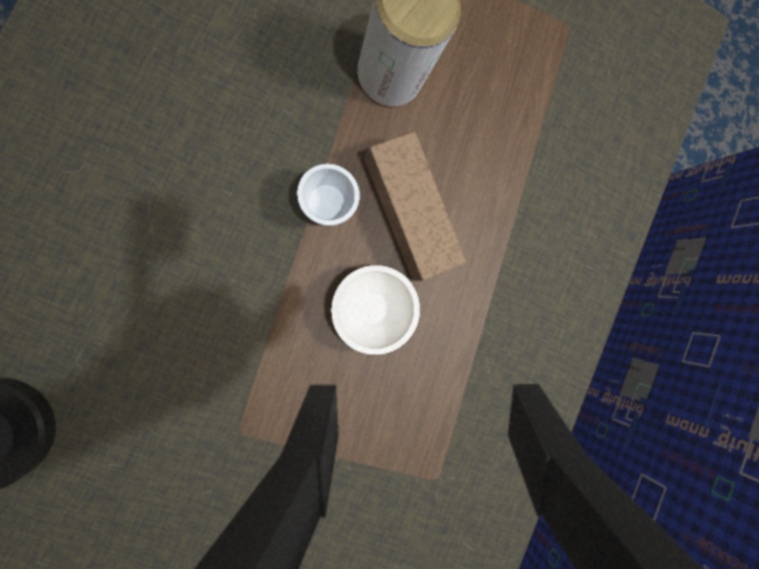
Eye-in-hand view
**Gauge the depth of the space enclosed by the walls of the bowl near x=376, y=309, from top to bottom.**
approx. 2.8 centimeters

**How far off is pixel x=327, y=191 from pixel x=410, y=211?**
approx. 8.5 centimeters

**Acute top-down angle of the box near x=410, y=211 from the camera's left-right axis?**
approx. 68°

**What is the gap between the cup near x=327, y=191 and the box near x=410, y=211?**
approx. 2.5 centimeters

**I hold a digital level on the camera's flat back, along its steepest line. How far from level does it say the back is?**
approx. 10°

